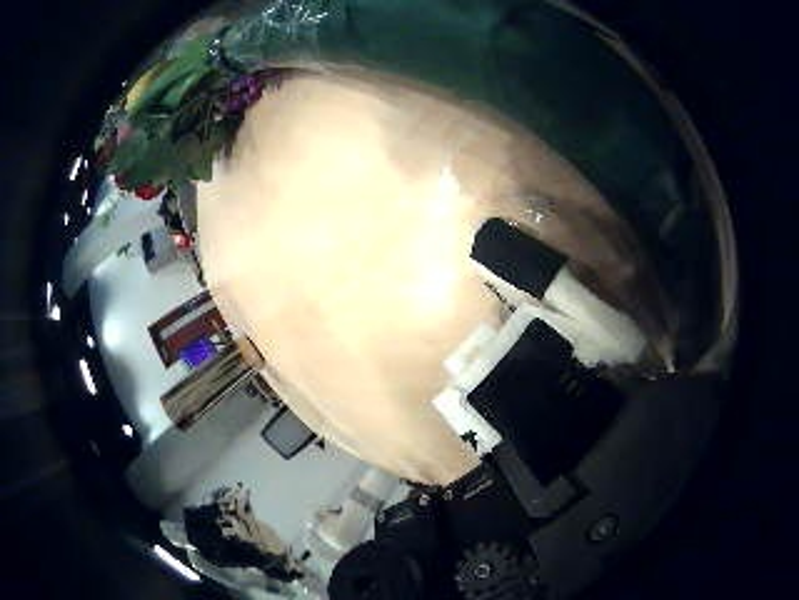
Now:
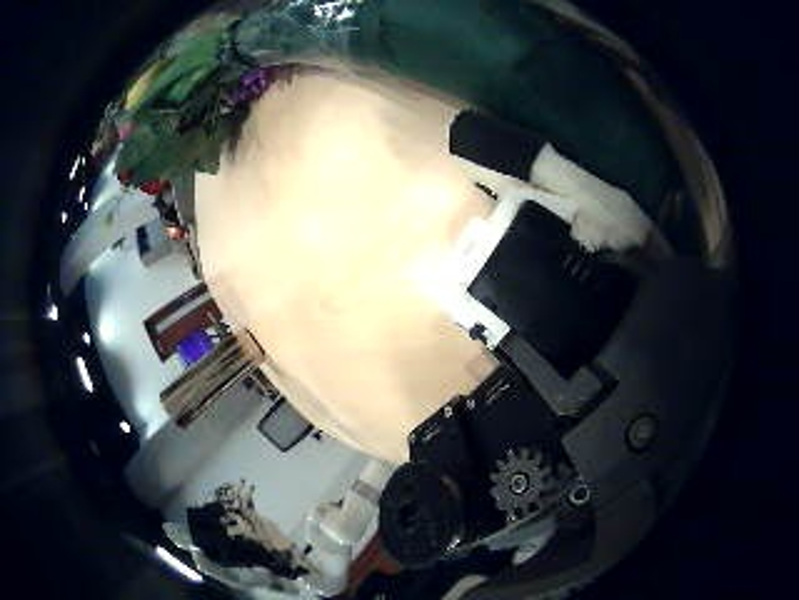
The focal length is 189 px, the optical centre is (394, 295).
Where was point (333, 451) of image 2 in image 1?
[335, 459]
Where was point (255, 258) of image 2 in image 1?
[255, 266]
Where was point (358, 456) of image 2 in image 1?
[358, 464]
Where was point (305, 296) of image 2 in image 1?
[303, 305]
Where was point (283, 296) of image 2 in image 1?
[281, 305]
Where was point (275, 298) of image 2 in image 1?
[275, 307]
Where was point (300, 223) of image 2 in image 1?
[296, 232]
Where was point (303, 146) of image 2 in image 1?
[297, 153]
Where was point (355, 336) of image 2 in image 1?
[352, 347]
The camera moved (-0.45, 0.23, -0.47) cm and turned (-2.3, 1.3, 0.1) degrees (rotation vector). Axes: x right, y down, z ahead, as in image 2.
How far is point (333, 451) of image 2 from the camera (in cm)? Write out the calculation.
Same point in image 1: (335, 459)
Lens distortion: too large to triangulate
Estimated depth ≈ 170.9 cm
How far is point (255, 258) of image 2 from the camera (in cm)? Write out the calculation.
Same point in image 1: (255, 266)
Lens distortion: too large to triangulate
Estimated depth ≈ 17.8 cm
